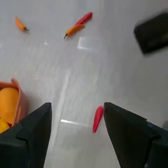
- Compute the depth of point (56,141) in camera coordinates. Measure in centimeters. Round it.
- approximately 31 centimeters
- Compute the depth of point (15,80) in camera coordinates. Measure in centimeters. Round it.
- approximately 27 centimeters
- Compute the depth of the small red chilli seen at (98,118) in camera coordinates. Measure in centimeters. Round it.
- approximately 31 centimeters
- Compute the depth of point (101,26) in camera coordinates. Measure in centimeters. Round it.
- approximately 40 centimeters
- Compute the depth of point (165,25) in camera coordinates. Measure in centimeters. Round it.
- approximately 17 centimeters
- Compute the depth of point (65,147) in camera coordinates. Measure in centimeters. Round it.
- approximately 30 centimeters
